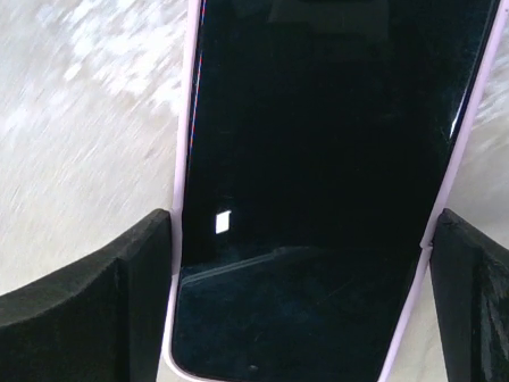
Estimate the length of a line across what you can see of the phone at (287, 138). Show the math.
Real size ~ 7.9 cm
Edge pixels: (180, 123), (458, 163)
Apparent size = sqrt((458 - 180)**2 + (163 - 123)**2) = 281 px
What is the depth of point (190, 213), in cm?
14.6
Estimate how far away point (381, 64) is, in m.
0.13
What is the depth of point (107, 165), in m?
0.15
